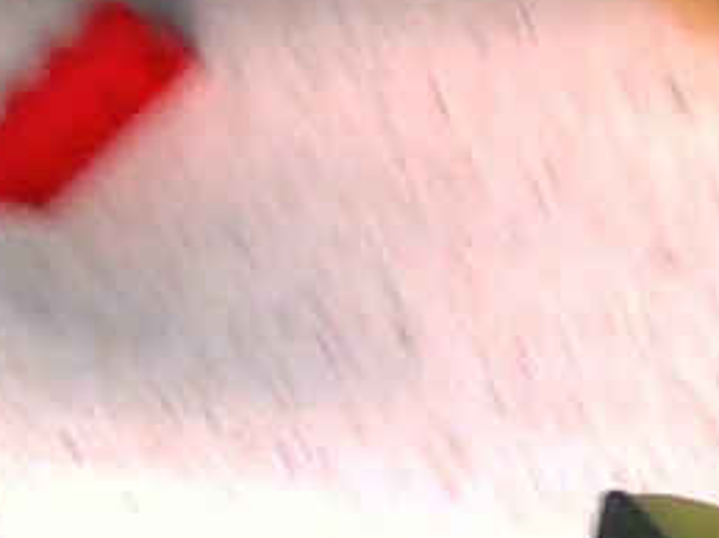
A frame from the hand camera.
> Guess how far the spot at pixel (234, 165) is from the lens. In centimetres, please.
28.7 cm.
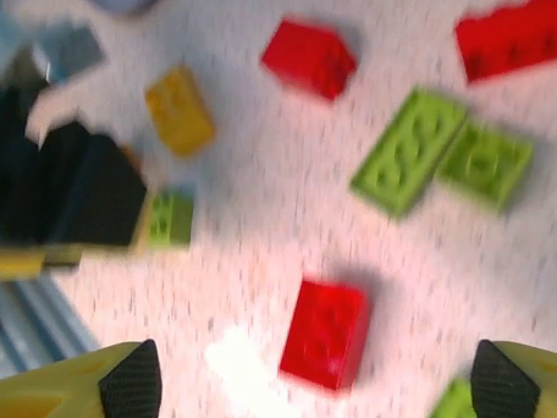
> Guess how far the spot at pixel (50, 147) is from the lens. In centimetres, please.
20.7 cm.
